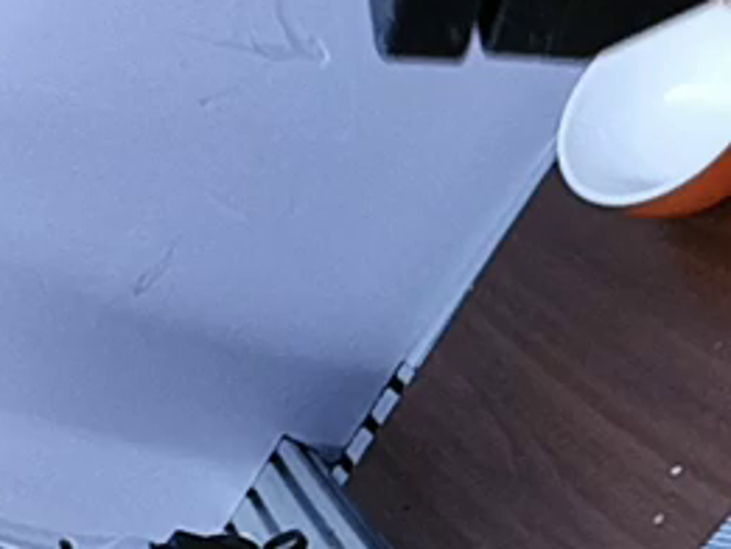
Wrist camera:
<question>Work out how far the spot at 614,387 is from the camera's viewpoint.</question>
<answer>Somewhere near 0.44 m.</answer>
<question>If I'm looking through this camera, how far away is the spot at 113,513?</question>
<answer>Roughly 0.60 m from the viewpoint.</answer>
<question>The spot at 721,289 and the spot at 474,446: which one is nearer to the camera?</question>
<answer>The spot at 721,289 is closer to the camera.</answer>
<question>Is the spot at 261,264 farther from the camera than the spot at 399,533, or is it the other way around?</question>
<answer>The spot at 261,264 is the more distant one.</answer>
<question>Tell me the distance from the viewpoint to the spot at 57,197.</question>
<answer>Looks like 0.52 m.</answer>
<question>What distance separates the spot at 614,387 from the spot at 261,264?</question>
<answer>0.24 m</answer>
